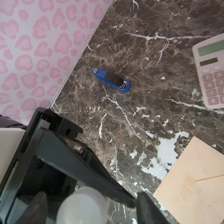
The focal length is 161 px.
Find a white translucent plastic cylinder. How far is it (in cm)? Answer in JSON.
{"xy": [80, 208], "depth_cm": 9.1}
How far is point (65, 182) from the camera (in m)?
0.159
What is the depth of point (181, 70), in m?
0.424
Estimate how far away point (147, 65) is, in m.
0.492
